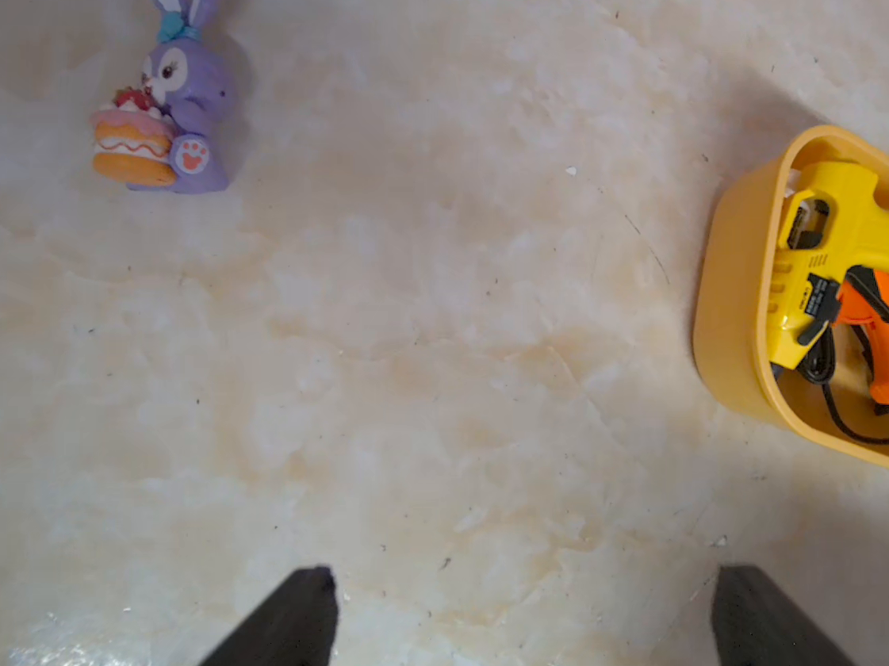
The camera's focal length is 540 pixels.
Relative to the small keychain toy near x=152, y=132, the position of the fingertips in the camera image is lower.
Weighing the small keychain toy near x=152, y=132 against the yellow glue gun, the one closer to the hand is the small keychain toy.
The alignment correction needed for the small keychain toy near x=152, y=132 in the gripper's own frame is 5.1 inches left and 2.0 inches up.
